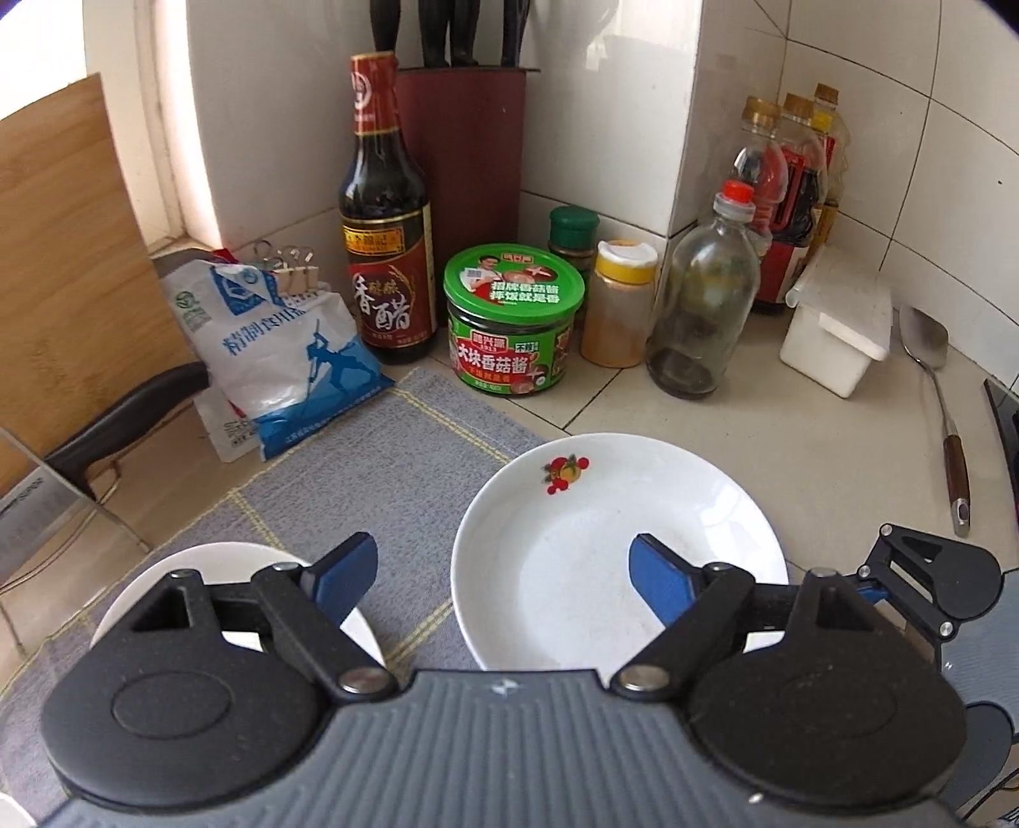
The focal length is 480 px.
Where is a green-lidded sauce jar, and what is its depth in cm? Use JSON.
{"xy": [514, 300], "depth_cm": 32.0}
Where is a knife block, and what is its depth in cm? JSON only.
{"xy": [462, 119], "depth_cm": 30.8}
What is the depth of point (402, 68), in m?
0.318
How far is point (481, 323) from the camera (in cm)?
32.2
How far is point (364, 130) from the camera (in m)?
0.267
